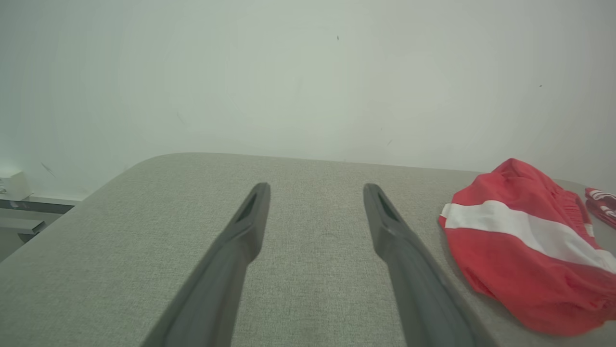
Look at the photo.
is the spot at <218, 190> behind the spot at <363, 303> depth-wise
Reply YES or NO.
YES
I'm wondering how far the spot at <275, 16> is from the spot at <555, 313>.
Looks like 67.1 cm.
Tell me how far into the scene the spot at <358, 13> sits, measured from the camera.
It's roughly 52.6 cm from the lens.
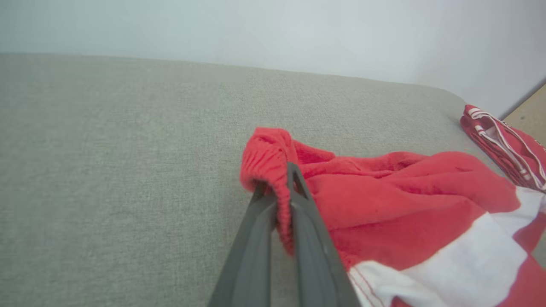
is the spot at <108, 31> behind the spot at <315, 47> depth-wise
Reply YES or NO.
NO
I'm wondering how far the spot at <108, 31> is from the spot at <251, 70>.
Looks like 31.3 cm.
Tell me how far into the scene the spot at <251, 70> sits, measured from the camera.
It's roughly 32.8 cm from the lens.
